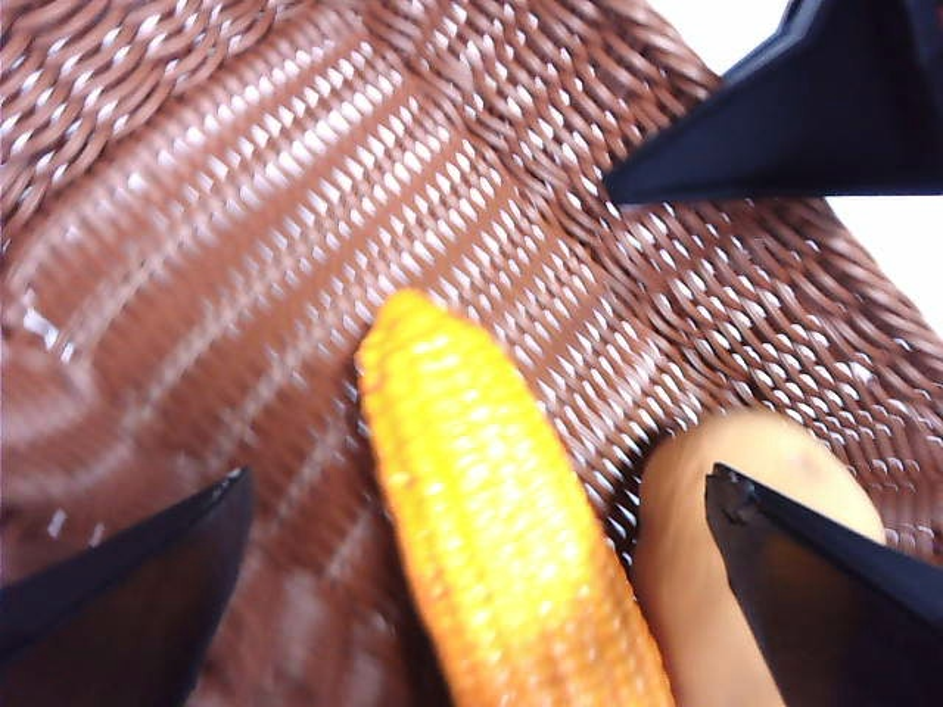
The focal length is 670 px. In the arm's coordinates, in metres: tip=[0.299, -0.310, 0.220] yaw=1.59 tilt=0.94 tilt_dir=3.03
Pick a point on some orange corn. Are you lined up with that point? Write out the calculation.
Orange corn: at (494, 529)
Where the gripper would land if it went straight down: (464, 527)
Error right in the image ~ 0.006 m
Error up in the image ~ 0.000 m
Image right, in the arm's axes = (cos(yaw), sin(yaw)) = (cos(1.59), sin(1.59)) = (-0.019, 1.000)
Image up, in the arm's axes = (-sin(yaw), cos(yaw)) = (-1.000, -0.019)
Move = error right * image right + error up * image up = 0.006 * (-0.019, 1.000) + 0.000 * (-1.000, -0.019) = (0.000, 0.006) m
Goal = tip + move = (0.299, -0.310) + (0.000, 0.006) = (0.299, -0.304) m
Length of the move = sqrt(0.000**2 + 0.006**2) = 0.006 m
Lined up (within 0.02 m)? 0.006 < 0.02, so yes
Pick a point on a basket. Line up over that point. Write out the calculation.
Basket: at (293, 221)
Where the gripper would land if it went straight down: (464, 527)
Error right in the image ~ -0.051 m
Error up in the image ~ 0.090 m
Image right, in the arm's axes = (cos(yaw), sin(yaw)) = (cos(1.59), sin(1.59)) = (-0.019, 1.000)
Image up, in the arm's axes = (-sin(yaw), cos(yaw)) = (-1.000, -0.019)
Move = error right * image right + error up * image up = -0.051 * (-0.019, 1.000) + 0.090 * (-1.000, -0.019) = (-0.089, -0.053) m
Goal = tip + move = (0.299, -0.310) + (-0.089, -0.053) = (0.210, -0.363) m
Length of the move = sqrt((-0.089)**2 + (-0.053)**2) = 0.104 m
Lined up before the move (within 0.02 m)? 0.104 >= 0.02, so no
